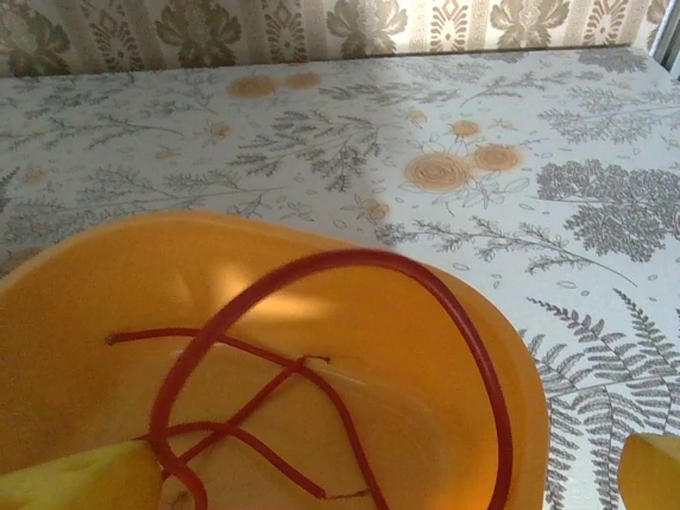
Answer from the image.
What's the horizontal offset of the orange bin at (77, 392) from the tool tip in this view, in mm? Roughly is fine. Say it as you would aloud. left: one hundred eleven millimetres
